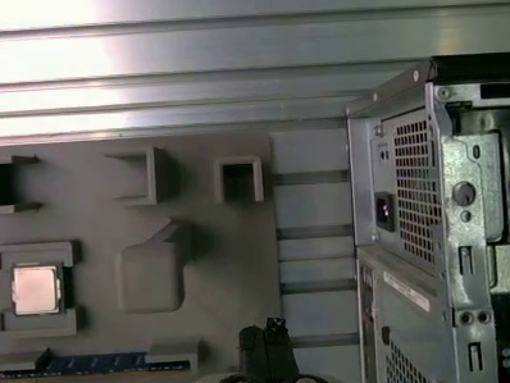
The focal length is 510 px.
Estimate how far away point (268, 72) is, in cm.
38.0
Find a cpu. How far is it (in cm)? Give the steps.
Pixel: (36, 287)
Edges: (35, 264), (37, 314)
Apparent span = sqrt((37 - 35)**2 + (314 - 264)**2) = 50 px
Real span ~ 3.5 cm
Depth = focal length * real span / apparent span = 510 * 3.5 / 50 = 35.7 cm
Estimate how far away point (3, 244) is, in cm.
36.8
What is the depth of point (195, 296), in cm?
36.7
